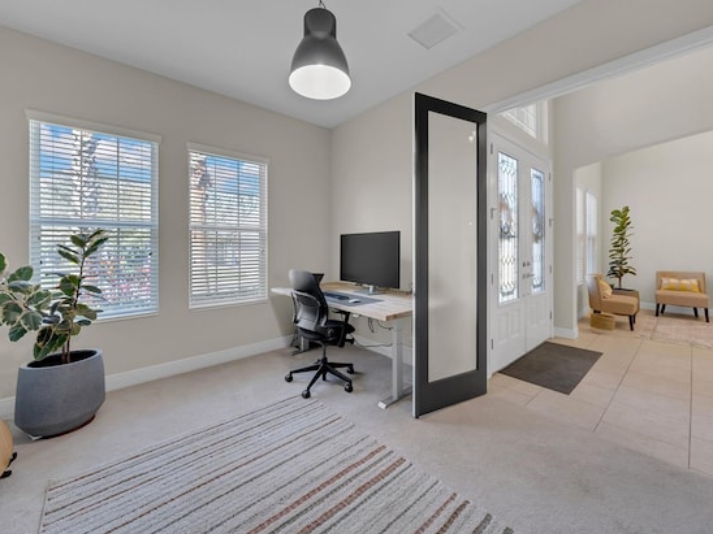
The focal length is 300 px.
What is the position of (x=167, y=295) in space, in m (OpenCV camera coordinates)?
(-1.88, 0.28, 2.89)

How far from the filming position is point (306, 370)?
2.90 metres

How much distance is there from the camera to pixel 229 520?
4.59 ft

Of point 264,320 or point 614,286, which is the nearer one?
point 264,320

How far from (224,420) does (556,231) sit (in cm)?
467

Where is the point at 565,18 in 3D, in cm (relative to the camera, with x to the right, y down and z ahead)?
(145, -174, 209)

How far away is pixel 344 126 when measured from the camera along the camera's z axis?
155 inches

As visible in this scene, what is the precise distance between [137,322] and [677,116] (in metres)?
6.23

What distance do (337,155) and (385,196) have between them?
111 centimetres

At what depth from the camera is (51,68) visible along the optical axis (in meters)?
2.29

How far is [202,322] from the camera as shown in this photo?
10.2ft

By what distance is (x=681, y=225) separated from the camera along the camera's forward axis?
19.1ft

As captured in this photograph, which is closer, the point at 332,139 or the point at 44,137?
the point at 44,137

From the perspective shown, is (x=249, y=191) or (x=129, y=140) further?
(x=249, y=191)

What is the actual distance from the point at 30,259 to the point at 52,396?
3.71 ft

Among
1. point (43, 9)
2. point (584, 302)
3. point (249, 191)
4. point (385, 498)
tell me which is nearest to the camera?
point (385, 498)

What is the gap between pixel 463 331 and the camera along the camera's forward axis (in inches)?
101

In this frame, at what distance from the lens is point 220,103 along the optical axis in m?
3.15

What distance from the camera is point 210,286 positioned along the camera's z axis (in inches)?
126

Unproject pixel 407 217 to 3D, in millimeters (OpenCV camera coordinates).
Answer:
(553, -544, 3252)

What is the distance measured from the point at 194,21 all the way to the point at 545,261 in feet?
14.6

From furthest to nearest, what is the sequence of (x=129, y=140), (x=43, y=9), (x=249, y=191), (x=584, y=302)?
1. (x=584, y=302)
2. (x=249, y=191)
3. (x=129, y=140)
4. (x=43, y=9)

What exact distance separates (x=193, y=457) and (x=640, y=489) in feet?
8.19
